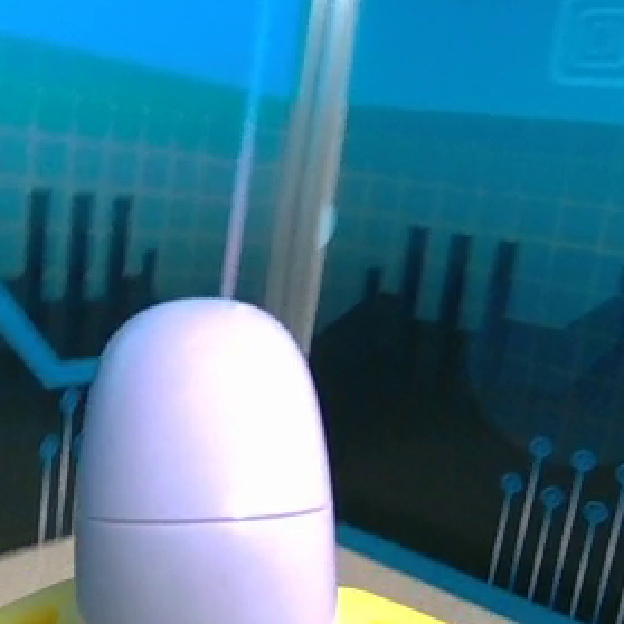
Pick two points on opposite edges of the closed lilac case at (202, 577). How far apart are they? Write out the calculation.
Actual size ≈ 1.9 cm
Opposite edges: (76, 582), (335, 573)
Size in the image = √((335 - 76)² + (582 - 573)²) = 259 px
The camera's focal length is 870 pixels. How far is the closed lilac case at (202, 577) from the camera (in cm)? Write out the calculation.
Depth = focal length · actual size / size in the image = 870 · 1.9 / 259 = 6.4 cm
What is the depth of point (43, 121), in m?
0.65
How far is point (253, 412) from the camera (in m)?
0.07
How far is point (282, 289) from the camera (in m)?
0.89
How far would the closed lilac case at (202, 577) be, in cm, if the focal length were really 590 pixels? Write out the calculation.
Depth = focal length · actual size / size in the image = 590 · 1.9 / 259 = 4.3 cm
